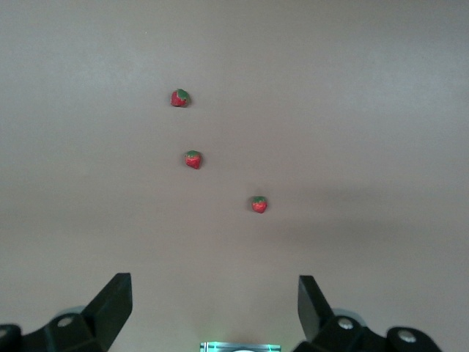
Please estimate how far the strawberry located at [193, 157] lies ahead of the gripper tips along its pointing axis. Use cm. About 40.9 cm.
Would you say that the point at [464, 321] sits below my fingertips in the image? Yes.
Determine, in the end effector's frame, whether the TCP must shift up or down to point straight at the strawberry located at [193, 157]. Up.
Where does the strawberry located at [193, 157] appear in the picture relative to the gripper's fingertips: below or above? Above.
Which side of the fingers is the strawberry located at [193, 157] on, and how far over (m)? 0.071 m left.
